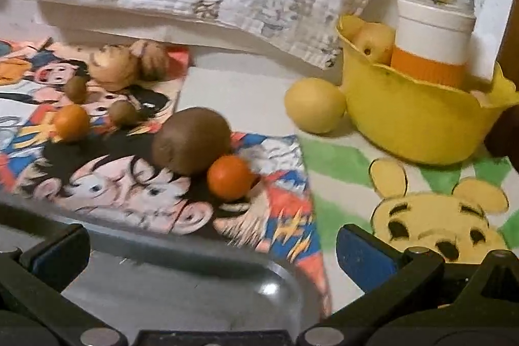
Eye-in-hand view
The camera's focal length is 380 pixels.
(1) Trimming the image upward from its lower edge, which of the tangerine @ column 229, row 176 or the yellowish fruit @ column 315, row 104 is the last to be trimmed off?
Solution: the yellowish fruit
(2) Nudging the metal tray @ column 141, row 280 so it sits further from the image's vertical centre line means moving it which way, left or right?
Solution: left
